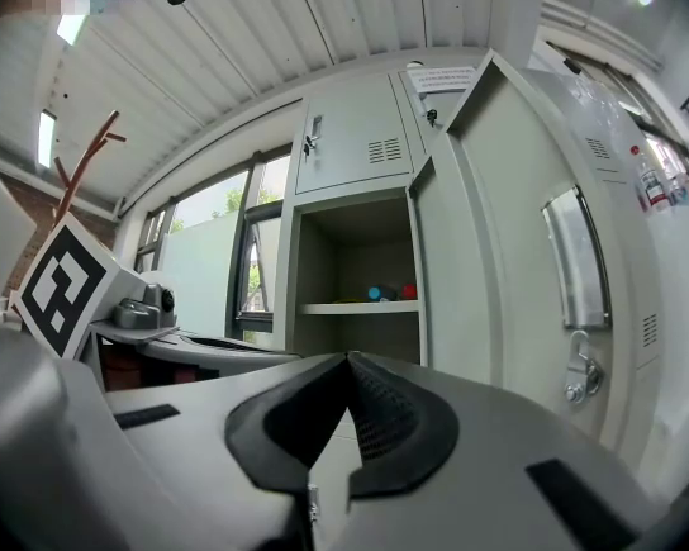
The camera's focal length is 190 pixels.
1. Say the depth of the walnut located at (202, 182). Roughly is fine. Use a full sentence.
I can't see the walnut here.
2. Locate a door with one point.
(512, 229)
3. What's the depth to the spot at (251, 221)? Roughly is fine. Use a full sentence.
The spot at (251, 221) appears at a camera distance of 142 cm.
